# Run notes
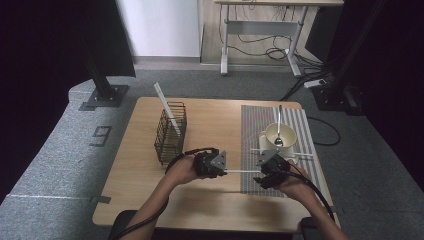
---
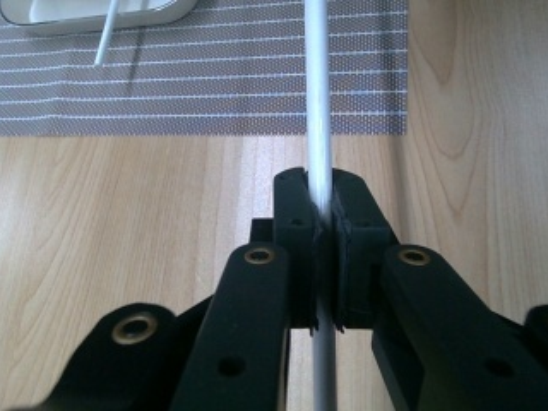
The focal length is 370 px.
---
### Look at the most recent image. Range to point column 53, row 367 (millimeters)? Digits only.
203

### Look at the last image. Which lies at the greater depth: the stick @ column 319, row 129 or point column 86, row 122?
point column 86, row 122

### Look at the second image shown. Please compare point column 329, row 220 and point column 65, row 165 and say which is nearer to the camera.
point column 329, row 220

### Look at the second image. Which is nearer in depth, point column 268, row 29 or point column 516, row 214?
point column 516, row 214

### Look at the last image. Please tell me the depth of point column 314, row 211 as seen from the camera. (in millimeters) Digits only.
92

